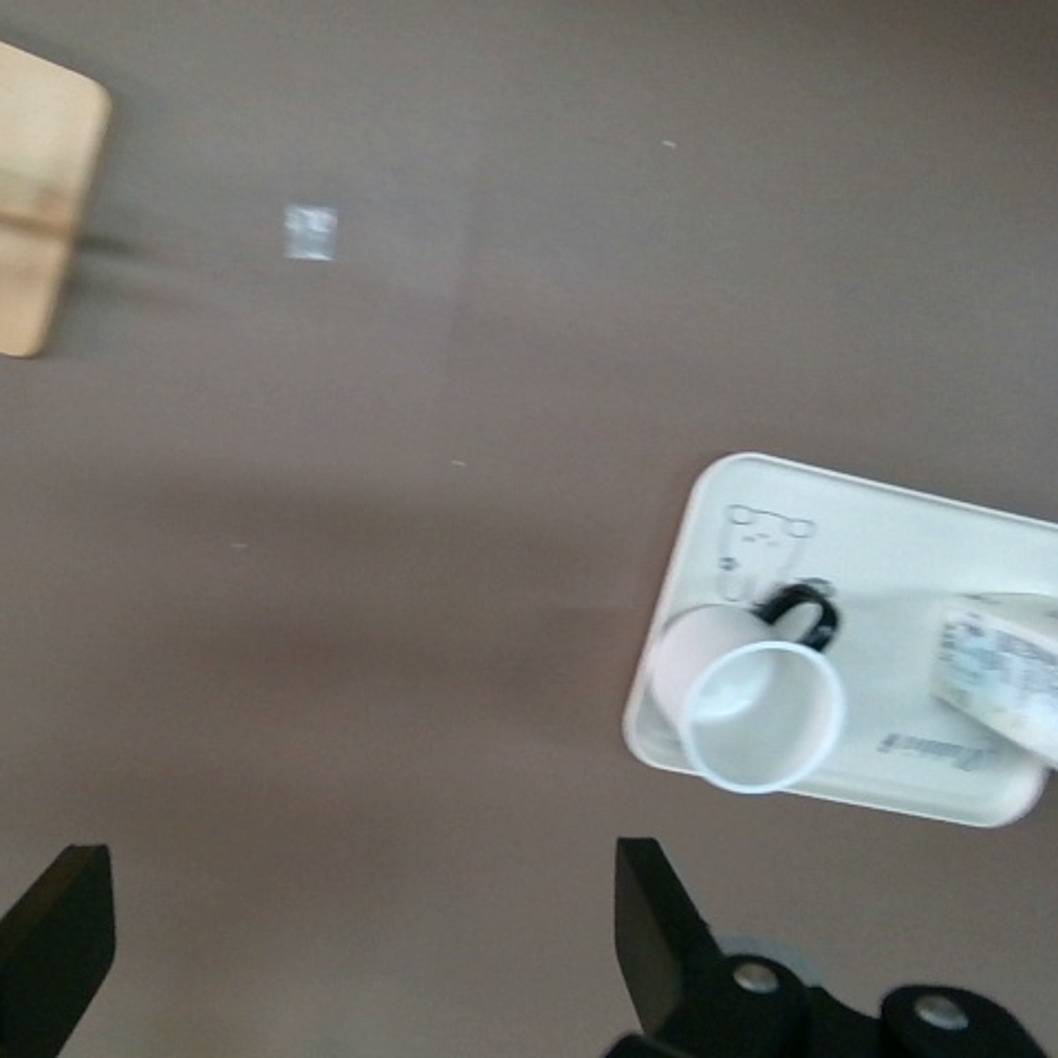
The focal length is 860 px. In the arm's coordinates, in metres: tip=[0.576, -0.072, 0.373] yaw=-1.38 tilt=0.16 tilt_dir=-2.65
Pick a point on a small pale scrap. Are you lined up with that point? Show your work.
Small pale scrap: pixel (311, 225)
Spot straight below the gripper: (376, 494)
Error right in the picture ≈ -0.033 m
Error up in the picture ≈ 0.159 m
Picture right, in the arm's axes = (cos(yaw), sin(yaw)) = (cos(-1.38), sin(-1.38)) = (0.190, -0.982)
Picture up, in the arm's axes = (-sin(yaw), cos(yaw)) = (0.982, 0.190)
Move = error right × picture right + error up × picture up = -0.033 × (0.190, -0.982) + 0.159 × (0.982, 0.190) = (0.150, 0.063) m
New position = tip + move = (0.576, -0.072) + (0.150, 0.063) = (0.726, -0.009) m
Length of the move = √(0.150² + 0.063²) = 0.163 m
Lined up (within 0.02 m)? 0.163 ≥ 0.02, so no
